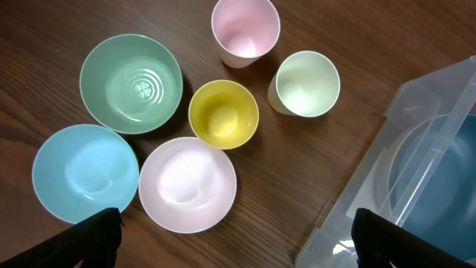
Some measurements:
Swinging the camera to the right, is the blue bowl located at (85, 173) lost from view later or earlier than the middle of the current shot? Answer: Earlier.
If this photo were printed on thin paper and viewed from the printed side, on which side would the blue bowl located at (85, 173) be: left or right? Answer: Left.
